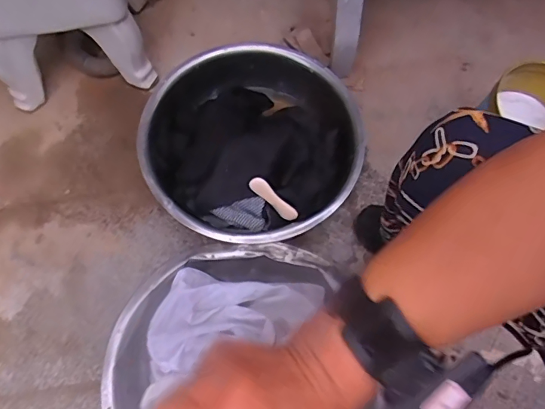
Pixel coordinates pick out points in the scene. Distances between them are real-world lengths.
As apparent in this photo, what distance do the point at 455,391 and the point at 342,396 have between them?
63 mm

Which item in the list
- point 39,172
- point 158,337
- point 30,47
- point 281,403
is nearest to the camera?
point 281,403

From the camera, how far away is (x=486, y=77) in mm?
856

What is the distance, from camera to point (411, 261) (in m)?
0.261

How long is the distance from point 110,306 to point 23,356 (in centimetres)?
14.3

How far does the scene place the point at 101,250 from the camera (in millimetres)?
752

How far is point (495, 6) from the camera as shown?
0.917m

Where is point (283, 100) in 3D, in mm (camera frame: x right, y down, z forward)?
(20, -189, 836)

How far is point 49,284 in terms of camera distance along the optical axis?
2.403ft

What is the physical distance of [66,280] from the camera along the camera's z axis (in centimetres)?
73.4

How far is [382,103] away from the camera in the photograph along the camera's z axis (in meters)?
0.843

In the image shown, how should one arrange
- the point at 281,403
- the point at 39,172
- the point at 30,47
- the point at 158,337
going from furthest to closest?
the point at 39,172
the point at 30,47
the point at 158,337
the point at 281,403

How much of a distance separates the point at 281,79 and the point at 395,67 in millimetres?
227

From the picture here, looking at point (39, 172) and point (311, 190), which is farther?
point (39, 172)

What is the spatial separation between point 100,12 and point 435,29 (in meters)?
0.607

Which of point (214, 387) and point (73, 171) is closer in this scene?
point (214, 387)

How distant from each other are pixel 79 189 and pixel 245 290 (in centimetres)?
36.1

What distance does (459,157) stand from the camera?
309 mm

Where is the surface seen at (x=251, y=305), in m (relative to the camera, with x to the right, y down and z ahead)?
(-0.031, 0.146, 0.660)

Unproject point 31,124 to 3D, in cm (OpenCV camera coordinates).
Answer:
(-43.1, -14.3, 82.0)

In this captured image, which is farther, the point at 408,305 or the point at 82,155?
the point at 82,155

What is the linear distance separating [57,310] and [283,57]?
0.547 meters

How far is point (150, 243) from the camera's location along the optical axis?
759 millimetres
